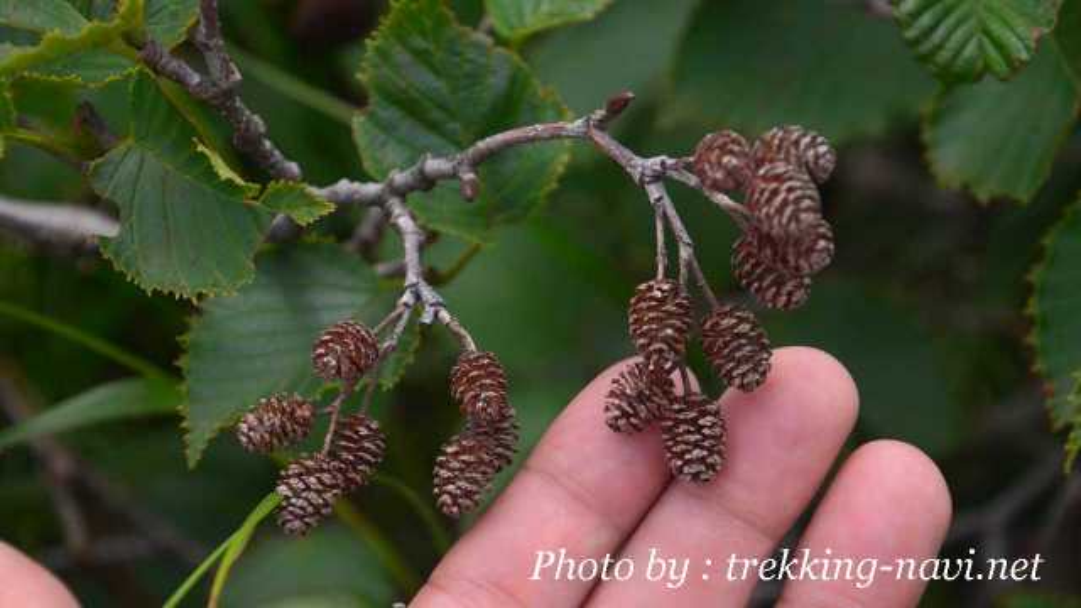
How far apart, point to point, are the alder cone at (472,463) and the green leaf at (174,206)?
1. 53 millimetres
2. 26 millimetres
1. 53 millimetres
Tell me if the green leaf at (174,206) is nearer to the camera than 350 millimetres.
1. No
2. Yes
2. Yes
Need depth of the alder cone at (472,463) from the camera.
1. 474 millimetres
2. 262 millimetres
2. 262 millimetres
The spot at pixel (990,130) is how far from the camera?
1. 674 millimetres
2. 1474 millimetres
3. 308 millimetres
4. 141 millimetres
3. 308 millimetres
Camera distance of the spot at pixel (997,276)?
1. 588 millimetres
2. 376 millimetres
2. 376 millimetres
